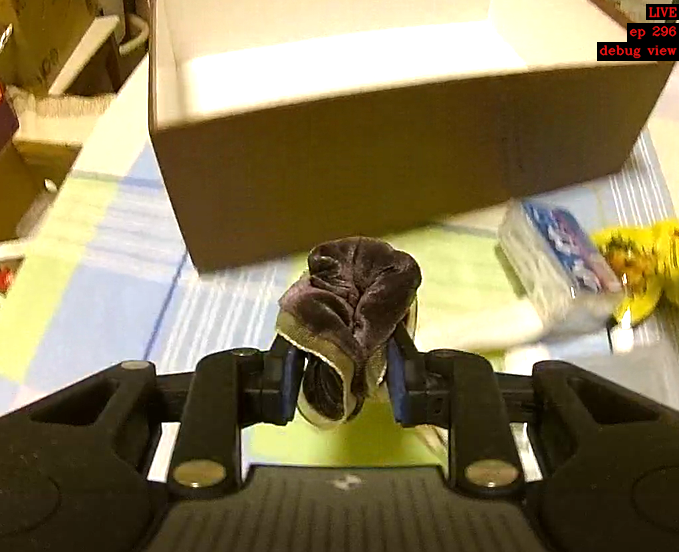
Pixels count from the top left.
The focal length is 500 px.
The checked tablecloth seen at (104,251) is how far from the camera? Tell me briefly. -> 12.1in from the camera.
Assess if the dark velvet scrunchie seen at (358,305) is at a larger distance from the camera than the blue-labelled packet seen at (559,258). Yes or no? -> No.
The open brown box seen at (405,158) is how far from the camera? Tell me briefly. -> 10.3in.
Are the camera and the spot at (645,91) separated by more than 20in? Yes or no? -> No.
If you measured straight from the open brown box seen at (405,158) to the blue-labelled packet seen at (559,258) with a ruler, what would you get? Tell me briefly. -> Best guess: 4.0in.
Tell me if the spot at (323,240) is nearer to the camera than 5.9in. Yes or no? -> No.
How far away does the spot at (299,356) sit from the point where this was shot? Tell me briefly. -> 4.8in.
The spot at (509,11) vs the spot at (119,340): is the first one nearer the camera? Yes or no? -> No.
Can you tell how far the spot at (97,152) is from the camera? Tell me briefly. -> About 14.0in.
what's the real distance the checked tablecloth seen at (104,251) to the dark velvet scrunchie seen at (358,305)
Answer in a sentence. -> The distance is about 9.5in.
